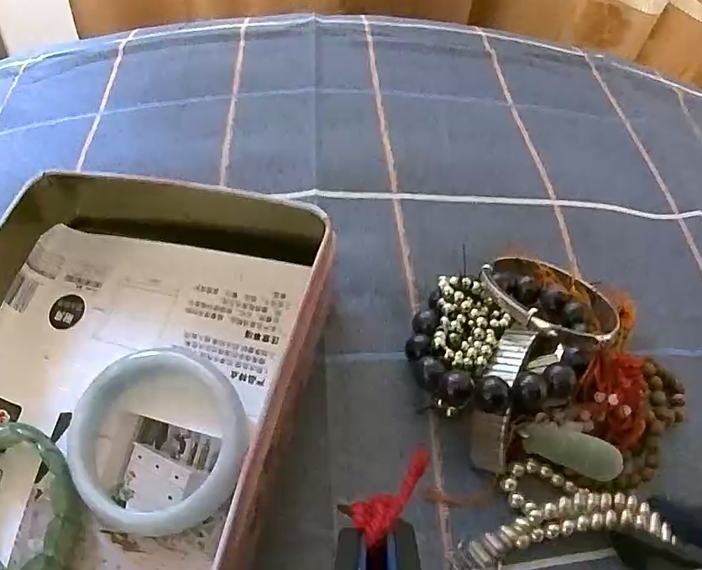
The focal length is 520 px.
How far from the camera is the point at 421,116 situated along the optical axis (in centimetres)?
30.6

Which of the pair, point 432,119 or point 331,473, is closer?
point 331,473

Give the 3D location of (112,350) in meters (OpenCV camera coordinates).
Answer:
(-0.105, 0.024, 0.209)

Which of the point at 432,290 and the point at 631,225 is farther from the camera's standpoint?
the point at 631,225

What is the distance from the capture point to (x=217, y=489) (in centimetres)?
16.7

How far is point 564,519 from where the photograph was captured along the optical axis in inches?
6.66

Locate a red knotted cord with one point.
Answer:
(376, 510)

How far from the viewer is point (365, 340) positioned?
219 mm

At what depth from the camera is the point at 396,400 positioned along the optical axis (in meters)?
0.204

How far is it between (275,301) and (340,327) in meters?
0.030

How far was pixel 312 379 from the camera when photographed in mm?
207

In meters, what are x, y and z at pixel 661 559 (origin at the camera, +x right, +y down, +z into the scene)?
(0.116, 0.094, 0.145)

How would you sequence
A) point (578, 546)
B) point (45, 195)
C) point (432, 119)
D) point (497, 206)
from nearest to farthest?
point (578, 546) → point (45, 195) → point (497, 206) → point (432, 119)

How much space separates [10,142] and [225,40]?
0.531 feet

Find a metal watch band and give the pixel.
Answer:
(515,354)

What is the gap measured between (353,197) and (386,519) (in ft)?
0.599

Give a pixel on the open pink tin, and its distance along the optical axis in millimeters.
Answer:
(164,194), 210 millimeters

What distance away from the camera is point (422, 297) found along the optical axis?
23.3 centimetres

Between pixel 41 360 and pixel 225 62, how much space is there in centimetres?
22.6

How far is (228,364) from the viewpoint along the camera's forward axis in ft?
0.682

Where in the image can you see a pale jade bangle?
[159,370]
